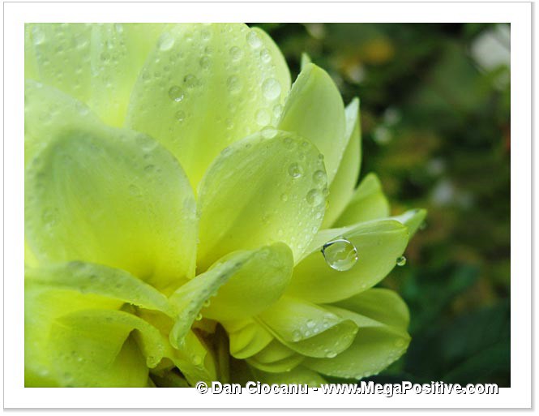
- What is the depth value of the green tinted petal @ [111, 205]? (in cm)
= 12.3
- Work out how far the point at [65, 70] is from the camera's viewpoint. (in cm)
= 13.2
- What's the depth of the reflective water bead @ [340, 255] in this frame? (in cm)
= 13.4
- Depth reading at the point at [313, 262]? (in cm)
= 13.5
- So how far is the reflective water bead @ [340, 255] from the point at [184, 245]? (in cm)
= 2.2
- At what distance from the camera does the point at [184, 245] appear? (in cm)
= 12.6
